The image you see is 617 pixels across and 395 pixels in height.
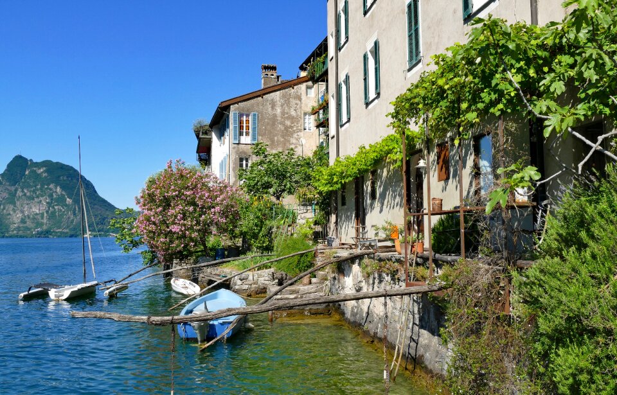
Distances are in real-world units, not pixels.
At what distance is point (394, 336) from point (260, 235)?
15221mm

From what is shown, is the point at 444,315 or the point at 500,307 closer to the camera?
the point at 500,307

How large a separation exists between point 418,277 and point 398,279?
4.84 ft

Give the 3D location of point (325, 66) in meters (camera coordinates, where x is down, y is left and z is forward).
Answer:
(-7.39, -0.96, 28.41)

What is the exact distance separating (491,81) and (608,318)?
3772 millimetres

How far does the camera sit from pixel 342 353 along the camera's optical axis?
495 inches

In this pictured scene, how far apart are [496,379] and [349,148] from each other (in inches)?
512

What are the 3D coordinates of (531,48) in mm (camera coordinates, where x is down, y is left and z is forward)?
(-2007, -2997, 6781)

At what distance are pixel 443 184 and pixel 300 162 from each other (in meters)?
16.9

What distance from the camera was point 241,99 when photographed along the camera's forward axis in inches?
1346

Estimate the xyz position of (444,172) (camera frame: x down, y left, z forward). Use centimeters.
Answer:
(-58, -316, 1173)

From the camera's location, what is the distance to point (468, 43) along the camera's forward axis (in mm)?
6387

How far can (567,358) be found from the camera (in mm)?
4816

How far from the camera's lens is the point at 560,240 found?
211 inches

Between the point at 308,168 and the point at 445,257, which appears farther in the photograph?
the point at 308,168

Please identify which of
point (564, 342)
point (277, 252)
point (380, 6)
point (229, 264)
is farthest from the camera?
point (229, 264)

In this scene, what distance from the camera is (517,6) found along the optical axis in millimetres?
8805

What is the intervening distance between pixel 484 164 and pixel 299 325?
28.1 feet

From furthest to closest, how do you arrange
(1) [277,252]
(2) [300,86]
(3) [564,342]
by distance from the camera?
(2) [300,86] → (1) [277,252] → (3) [564,342]

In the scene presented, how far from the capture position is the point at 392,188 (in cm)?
1499

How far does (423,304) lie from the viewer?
382 inches

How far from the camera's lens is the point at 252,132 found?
34281 millimetres
